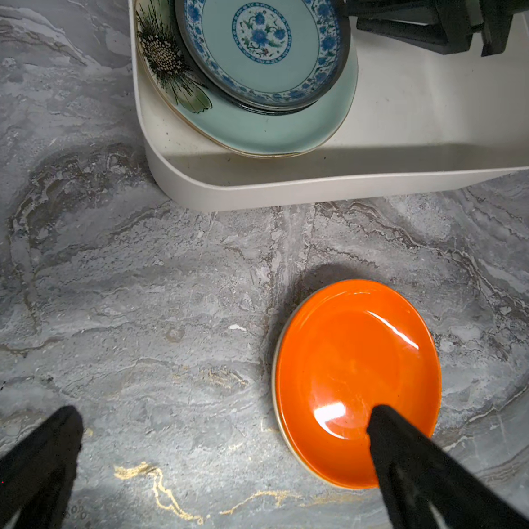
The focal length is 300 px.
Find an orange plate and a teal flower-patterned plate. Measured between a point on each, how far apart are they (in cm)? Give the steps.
Orange plate: pixel (355, 353), depth: about 26.9 cm
Teal flower-patterned plate: pixel (268, 49), depth: about 26.4 cm
Offset in the image plane: about 26.0 cm
Depth offset = 26.9 - 26.4 = 0.5 cm
Straight-line distance = sqrt(offset in the image plane^2 + depth offset^2) = sqrt(26.0^2 + 0.5^2) = 26.0 cm
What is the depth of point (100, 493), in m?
0.21
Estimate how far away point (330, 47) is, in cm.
27.2
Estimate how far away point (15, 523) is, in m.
0.08
